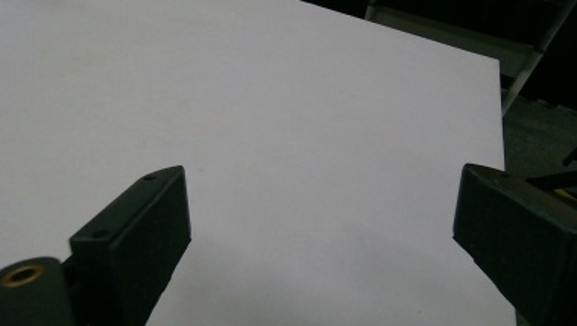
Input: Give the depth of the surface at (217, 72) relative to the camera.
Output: 26.5 cm
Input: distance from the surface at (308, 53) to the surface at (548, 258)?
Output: 28.4 cm
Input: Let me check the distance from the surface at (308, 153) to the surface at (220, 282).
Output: 9.6 cm
